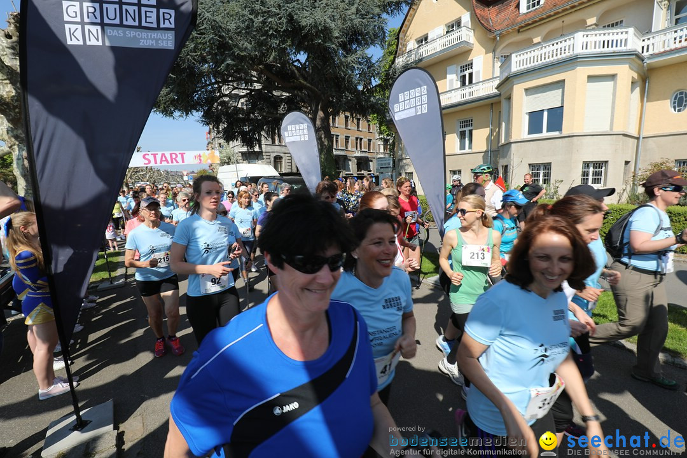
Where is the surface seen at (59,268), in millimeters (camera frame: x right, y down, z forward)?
(-2140, 300, 2432)

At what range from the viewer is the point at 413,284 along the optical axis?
21.1 feet

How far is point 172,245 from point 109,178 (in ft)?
3.05

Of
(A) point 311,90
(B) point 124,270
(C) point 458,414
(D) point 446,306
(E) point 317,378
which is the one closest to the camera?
(E) point 317,378

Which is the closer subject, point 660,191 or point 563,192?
point 660,191

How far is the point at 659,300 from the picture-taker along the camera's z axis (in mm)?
3078

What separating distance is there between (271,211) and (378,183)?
33067mm

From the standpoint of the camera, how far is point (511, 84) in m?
17.2

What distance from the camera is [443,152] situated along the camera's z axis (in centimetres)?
516

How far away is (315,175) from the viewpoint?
28.4 ft

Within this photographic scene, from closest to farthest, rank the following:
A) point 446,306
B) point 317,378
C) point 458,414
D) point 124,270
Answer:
point 317,378, point 458,414, point 446,306, point 124,270

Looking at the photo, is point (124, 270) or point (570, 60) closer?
point (124, 270)

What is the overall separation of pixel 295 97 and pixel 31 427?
65.9 ft

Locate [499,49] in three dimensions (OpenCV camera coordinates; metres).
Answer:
(9.76, -11.27, 20.25)

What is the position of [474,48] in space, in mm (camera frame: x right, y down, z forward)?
(8651, -11977, 21359)

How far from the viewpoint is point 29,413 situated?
314 cm

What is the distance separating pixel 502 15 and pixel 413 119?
21169 mm

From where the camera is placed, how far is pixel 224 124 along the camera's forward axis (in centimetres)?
2080

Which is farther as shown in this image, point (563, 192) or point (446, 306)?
point (563, 192)

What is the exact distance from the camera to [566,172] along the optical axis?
1547 centimetres

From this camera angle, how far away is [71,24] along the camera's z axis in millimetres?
2207

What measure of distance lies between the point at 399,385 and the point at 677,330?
12.3 ft

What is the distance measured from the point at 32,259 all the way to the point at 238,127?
19.6 metres
